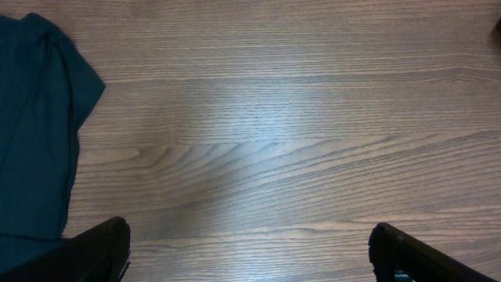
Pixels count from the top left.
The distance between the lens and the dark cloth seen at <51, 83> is thirty centimetres.
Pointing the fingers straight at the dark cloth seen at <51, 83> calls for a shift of twenty-four centimetres to the left and zero centimetres up.
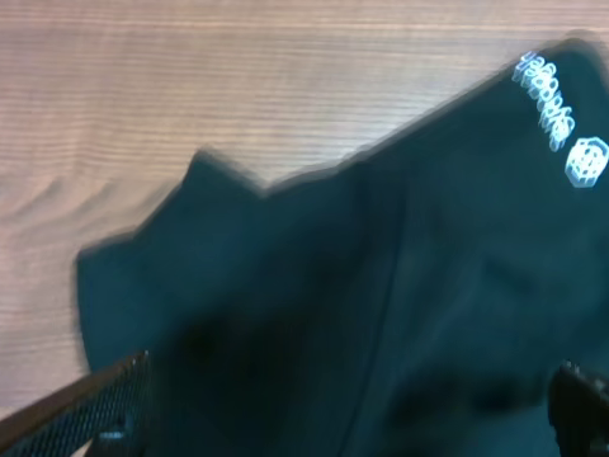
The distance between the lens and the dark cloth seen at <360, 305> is twenty-one centimetres.
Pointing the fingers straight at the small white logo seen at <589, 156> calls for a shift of twelve centimetres to the right and one centimetre up.
